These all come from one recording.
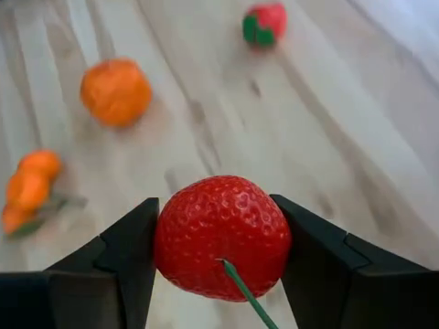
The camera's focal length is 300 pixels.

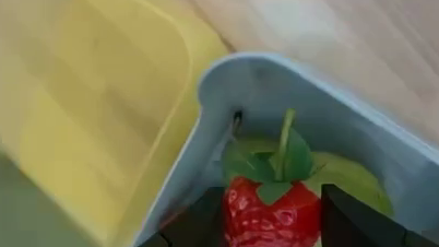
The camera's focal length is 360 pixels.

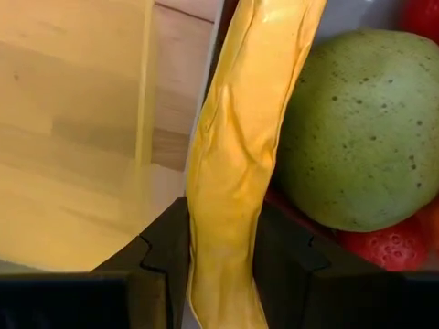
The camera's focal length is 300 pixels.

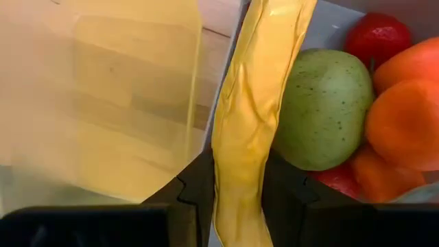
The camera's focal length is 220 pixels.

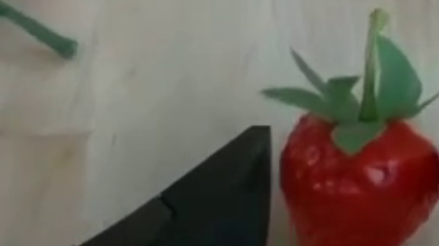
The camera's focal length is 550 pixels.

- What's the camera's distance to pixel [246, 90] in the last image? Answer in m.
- 0.135 metres
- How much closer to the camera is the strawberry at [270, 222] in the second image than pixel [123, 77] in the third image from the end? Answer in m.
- 0.057 metres
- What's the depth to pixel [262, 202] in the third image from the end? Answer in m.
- 0.091 metres
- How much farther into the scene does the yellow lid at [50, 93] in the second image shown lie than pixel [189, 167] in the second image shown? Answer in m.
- 0.063 metres
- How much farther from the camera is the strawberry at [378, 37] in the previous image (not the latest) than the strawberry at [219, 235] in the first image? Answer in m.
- 0.068 metres
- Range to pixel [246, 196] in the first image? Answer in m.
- 0.085 metres
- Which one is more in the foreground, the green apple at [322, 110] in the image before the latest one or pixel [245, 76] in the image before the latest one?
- pixel [245, 76] in the image before the latest one
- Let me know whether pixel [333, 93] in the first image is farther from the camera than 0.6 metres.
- no
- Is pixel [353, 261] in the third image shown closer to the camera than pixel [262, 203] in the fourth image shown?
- yes
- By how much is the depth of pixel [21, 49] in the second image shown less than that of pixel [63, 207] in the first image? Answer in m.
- 0.072 metres
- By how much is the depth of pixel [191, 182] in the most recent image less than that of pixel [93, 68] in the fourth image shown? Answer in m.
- 0.113 metres
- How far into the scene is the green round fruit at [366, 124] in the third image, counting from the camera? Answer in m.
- 0.095 metres
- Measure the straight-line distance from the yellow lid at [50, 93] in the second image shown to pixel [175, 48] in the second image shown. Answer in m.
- 0.099 metres
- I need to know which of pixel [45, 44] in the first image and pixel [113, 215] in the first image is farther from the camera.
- pixel [45, 44] in the first image
